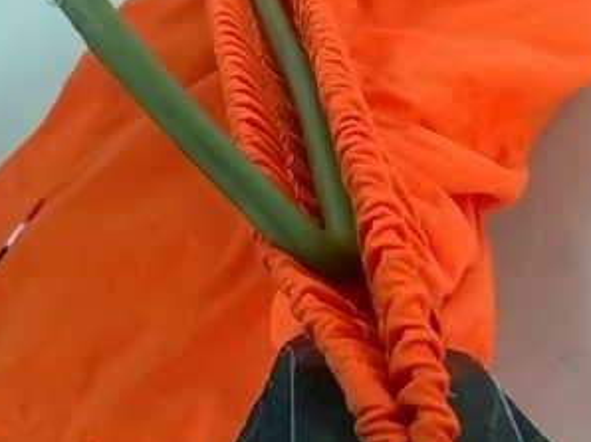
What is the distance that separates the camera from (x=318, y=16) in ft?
0.36

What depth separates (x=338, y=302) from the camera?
2.91 inches

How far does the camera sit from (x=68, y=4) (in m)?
0.08

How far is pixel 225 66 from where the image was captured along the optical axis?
0.332 ft

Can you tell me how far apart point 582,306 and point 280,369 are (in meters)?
0.17

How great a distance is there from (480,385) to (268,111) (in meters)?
0.04

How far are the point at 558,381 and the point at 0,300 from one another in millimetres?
172

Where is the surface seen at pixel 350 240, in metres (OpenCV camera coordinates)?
(0.005, 0.002, 0.077)

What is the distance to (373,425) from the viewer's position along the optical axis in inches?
2.54

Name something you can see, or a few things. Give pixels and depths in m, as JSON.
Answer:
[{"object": "waistband", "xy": [385, 349], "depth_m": 0.070}]

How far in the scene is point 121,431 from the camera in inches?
7.66

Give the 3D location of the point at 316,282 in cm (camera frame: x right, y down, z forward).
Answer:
(0.2, 0.6, 7.5)

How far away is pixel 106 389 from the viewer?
0.679ft

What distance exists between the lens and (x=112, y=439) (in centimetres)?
19.4
